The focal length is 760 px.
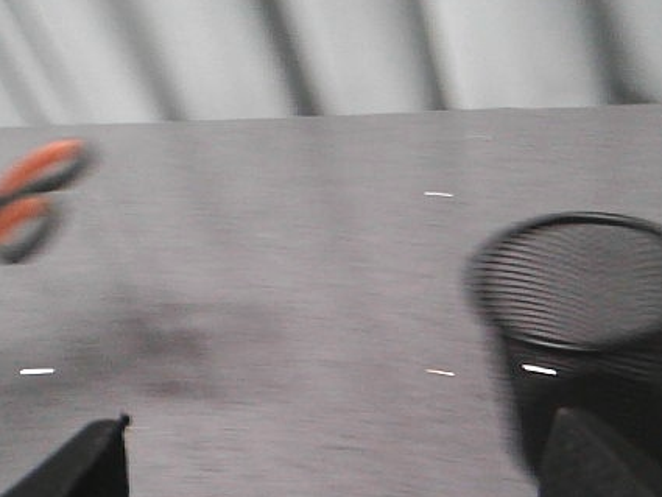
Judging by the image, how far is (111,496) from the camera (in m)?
0.101

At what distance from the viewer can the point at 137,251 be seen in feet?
1.987

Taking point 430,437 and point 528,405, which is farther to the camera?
point 430,437

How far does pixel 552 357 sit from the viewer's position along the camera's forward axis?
28.0cm

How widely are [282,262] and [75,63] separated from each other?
411 mm

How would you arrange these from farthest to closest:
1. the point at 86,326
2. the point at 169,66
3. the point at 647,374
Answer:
the point at 169,66
the point at 86,326
the point at 647,374

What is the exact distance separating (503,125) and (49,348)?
0.392 m

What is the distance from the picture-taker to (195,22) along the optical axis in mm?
722

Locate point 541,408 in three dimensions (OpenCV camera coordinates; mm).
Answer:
(85, 64, 305)

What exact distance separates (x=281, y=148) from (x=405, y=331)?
0.987ft

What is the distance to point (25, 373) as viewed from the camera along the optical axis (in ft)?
1.652

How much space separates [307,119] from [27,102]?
355mm

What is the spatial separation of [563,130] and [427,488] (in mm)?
352

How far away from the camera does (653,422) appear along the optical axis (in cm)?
29.9

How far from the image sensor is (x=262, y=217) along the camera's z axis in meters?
0.604

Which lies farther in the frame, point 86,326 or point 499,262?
point 86,326

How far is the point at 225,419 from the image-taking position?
0.422 m

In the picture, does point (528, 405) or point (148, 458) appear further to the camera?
point (148, 458)

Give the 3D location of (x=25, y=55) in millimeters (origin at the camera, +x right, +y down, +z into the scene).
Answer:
(-327, -207, 833)

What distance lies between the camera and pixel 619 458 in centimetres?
9.3

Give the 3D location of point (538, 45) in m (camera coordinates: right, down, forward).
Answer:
(0.167, -0.163, 0.618)

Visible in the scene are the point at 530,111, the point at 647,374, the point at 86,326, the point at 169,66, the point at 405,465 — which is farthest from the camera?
the point at 169,66

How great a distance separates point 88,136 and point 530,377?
66.5 centimetres
